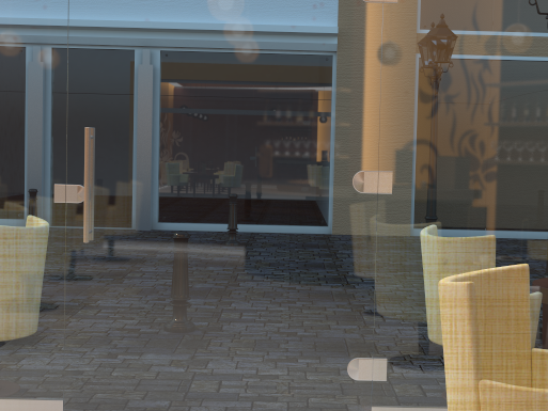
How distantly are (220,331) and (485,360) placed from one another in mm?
1713

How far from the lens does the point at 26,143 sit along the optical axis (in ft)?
16.4

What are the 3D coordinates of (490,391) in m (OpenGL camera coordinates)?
(0.74, -0.64, -3.23)

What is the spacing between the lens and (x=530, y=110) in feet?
16.2

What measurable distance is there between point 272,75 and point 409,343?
62.8 inches

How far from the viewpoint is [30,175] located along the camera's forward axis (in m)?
5.02

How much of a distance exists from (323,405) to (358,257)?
812mm

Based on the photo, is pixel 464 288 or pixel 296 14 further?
pixel 296 14

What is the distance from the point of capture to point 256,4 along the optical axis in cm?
494

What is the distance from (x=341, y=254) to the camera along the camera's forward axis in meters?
5.01

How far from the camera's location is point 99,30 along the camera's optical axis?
16.3 feet

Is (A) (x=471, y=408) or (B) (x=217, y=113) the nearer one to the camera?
(A) (x=471, y=408)

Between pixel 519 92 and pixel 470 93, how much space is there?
26 centimetres

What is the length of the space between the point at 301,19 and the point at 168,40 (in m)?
0.71

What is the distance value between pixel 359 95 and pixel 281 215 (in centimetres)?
75

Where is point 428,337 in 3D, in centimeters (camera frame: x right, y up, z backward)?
(83, -71, -503)

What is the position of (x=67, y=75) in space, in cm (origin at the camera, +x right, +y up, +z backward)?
(-108, 68, -498)

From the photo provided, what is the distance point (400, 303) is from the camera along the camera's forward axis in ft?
16.5

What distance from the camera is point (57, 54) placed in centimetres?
498

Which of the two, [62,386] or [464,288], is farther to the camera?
[62,386]

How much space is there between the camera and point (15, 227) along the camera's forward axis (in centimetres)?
503
